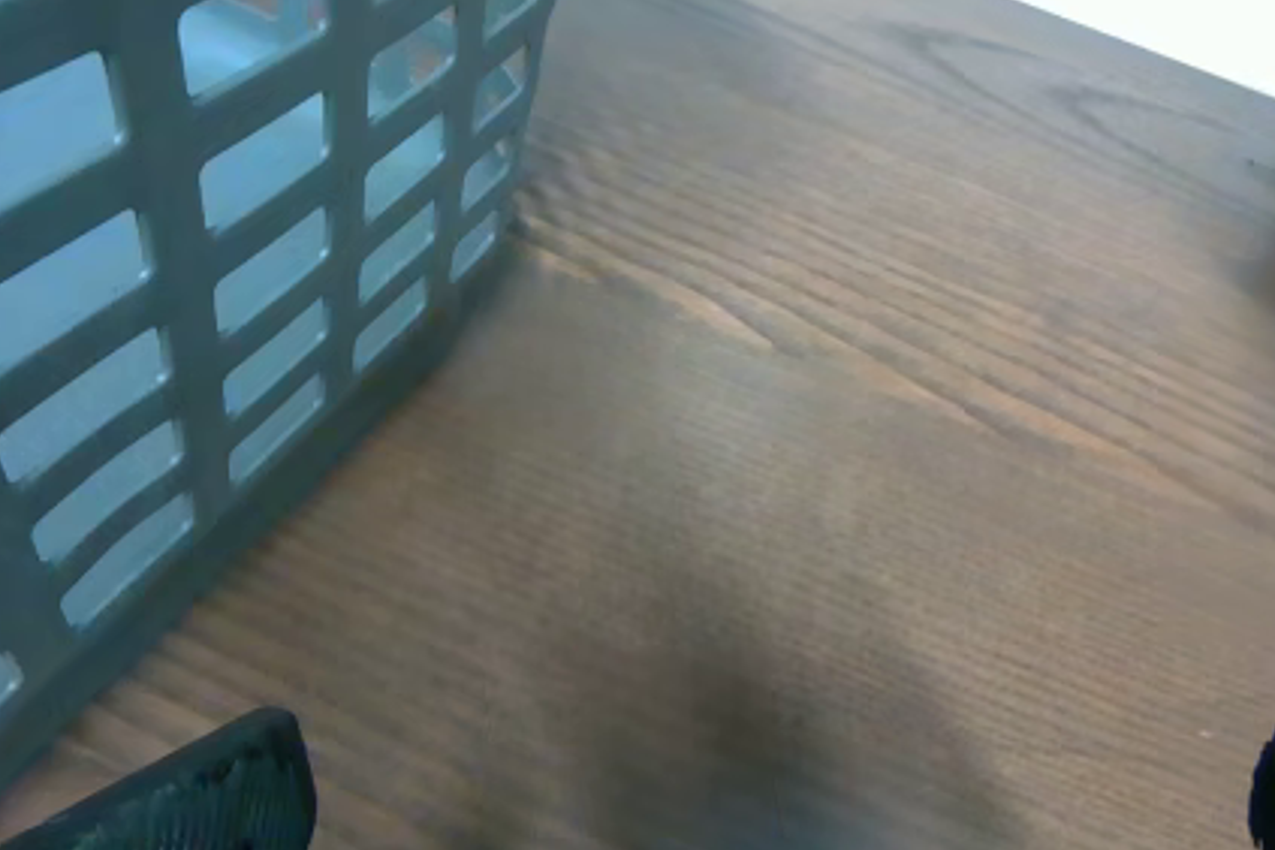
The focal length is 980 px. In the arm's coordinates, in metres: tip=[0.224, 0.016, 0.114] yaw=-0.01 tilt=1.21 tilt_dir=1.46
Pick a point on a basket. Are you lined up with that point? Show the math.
Basket: at (173, 79)
Spot straight below the gripper: below the picture
Error right in the picture ≈ -0.080 m
Error up in the picture ≈ 0.071 m
Picture right, in the arm's axes = (cos(yaw), sin(yaw)) = (cos(-0.01), sin(-0.01)) = (1.000, -0.010)
Picture up, in the arm's axes = (-sin(yaw), cos(yaw)) = (0.010, 1.000)
Move = error right × picture right + error up × picture up = -0.080 × (1.000, -0.010) + 0.071 × (0.010, 1.000) = (-0.079, 0.072) m
Target = tip + move = (0.224, 0.016) + (-0.079, 0.072) = (0.145, 0.088) m
Distance to move = √((-0.079)² + 0.072²) = 0.107 m
Lined up (within 0.02 m)? 0.107 ≥ 0.02, so no
